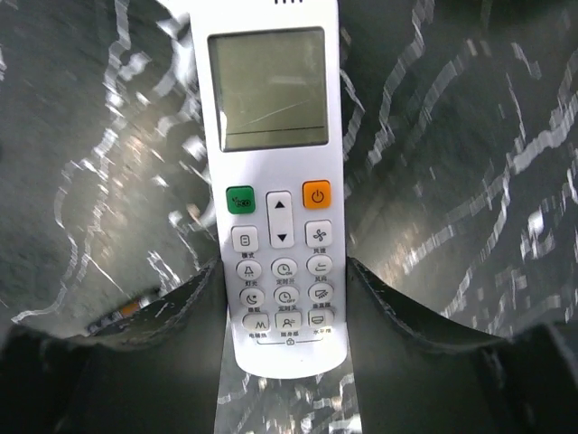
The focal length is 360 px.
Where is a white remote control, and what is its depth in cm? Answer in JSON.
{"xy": [267, 53], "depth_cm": 10.7}
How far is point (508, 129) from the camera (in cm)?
14.1
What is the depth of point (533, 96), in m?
0.138
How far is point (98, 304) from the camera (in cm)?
15.6
